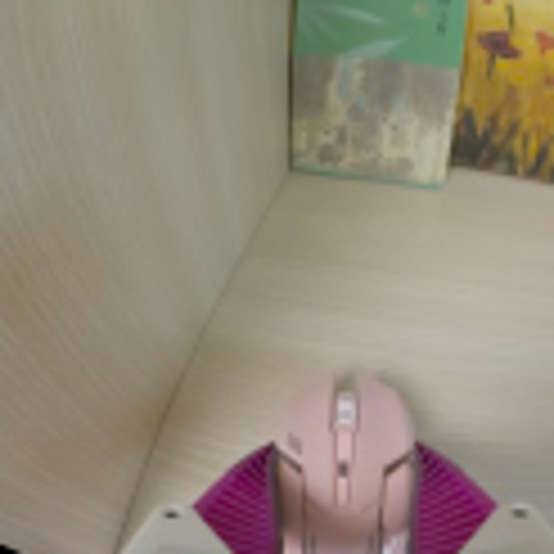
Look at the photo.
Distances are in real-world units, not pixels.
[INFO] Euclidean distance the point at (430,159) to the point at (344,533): 34.9cm.
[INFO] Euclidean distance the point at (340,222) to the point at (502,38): 26.5cm.
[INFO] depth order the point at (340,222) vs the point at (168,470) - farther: The point at (340,222).
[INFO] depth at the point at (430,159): 36.3cm.
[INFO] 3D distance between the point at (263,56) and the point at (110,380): 27.4cm.
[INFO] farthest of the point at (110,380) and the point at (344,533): The point at (110,380).
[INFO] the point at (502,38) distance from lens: 29.9cm.
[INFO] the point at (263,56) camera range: 29.9cm.
